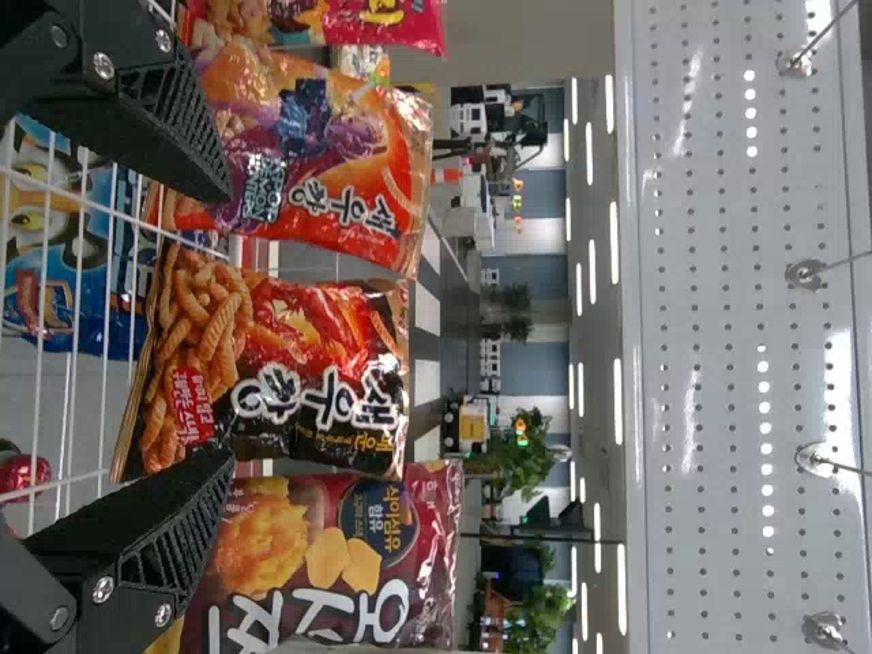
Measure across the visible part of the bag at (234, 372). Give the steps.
Physical size ~ 19.8 cm
Endpoints: (140, 360), (406, 394)
Apparent size = sqrt((406 - 140)**2 + (394 - 360)**2) = 268 px
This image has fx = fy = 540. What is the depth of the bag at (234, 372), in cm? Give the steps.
Depth = focal length * physical size / apparent size = 540 * 19.8 / 268 = 39.9 cm
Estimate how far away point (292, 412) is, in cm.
38.1
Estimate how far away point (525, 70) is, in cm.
225.9
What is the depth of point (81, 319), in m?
0.42
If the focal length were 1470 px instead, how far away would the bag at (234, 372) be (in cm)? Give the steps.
Depth = focal length * physical size / apparent size = 1470 * 19.8 / 268 = 108.6 cm
